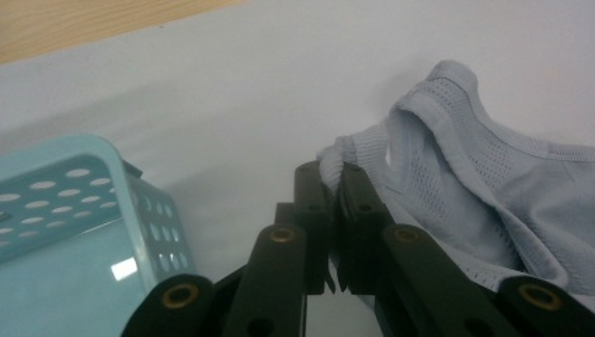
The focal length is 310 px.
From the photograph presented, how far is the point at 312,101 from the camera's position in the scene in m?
0.222

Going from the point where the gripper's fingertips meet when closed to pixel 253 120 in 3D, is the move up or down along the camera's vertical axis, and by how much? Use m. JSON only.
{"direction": "up", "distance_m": 0.042}

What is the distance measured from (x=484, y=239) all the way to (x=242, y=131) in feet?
0.572

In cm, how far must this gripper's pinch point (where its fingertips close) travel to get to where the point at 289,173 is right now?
9.7

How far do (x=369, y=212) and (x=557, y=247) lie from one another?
0.603ft

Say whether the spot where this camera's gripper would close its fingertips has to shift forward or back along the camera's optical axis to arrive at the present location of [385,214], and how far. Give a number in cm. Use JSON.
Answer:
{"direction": "back", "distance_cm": 3.6}

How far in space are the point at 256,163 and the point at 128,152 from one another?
87 millimetres

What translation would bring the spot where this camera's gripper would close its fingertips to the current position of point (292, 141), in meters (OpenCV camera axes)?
(-0.013, -0.027, 0.101)

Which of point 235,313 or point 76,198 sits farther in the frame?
point 76,198

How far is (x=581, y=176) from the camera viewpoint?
0.207 metres

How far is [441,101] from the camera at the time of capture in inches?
7.44

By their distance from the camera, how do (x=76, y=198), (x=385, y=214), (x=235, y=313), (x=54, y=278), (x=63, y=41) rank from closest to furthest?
1. (x=235, y=313)
2. (x=385, y=214)
3. (x=76, y=198)
4. (x=54, y=278)
5. (x=63, y=41)

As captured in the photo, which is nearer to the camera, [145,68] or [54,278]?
[54,278]

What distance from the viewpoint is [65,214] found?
0.162m

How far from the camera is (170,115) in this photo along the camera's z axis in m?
0.213

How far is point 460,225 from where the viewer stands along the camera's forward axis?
19.3 centimetres

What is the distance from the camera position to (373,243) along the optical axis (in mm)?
78

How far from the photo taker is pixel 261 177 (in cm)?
20.8

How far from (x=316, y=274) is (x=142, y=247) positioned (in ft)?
0.231

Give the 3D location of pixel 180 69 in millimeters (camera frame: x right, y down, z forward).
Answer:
(-86, -72, 221)

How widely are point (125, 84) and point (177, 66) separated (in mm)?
38

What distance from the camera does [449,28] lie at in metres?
0.244

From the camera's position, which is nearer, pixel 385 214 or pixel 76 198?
pixel 385 214

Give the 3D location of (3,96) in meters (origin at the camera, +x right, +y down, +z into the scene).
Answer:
(-0.202, -0.050, 0.208)

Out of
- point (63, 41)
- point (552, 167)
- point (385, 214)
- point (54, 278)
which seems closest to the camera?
point (385, 214)

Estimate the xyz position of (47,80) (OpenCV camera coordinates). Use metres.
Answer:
(-0.176, -0.062, 0.212)

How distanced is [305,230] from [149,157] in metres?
0.163
